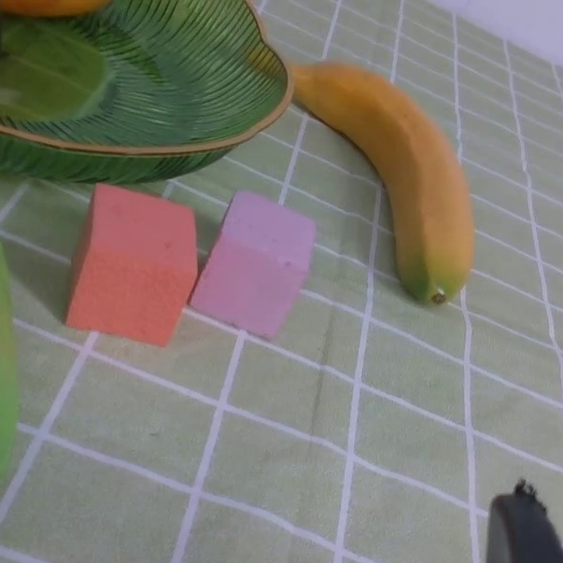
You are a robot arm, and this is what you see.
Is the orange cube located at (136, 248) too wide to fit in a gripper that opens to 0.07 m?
No.
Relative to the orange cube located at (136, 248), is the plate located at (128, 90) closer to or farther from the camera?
Farther.
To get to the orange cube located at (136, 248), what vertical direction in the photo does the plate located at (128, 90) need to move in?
Down.
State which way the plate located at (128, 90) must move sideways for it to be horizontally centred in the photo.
Right.
